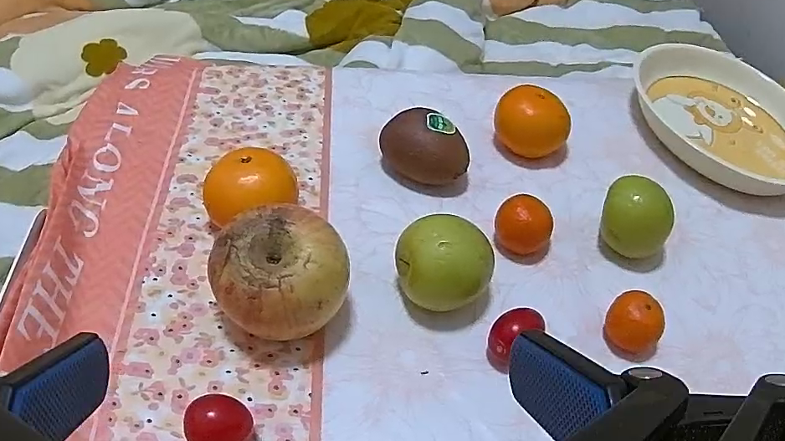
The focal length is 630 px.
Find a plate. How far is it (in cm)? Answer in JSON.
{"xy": [693, 116], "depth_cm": 48.4}
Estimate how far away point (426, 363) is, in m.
0.327
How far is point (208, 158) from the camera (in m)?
0.447
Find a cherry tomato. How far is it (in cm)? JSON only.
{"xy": [218, 423], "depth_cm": 27.8}
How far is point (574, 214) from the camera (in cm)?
40.7
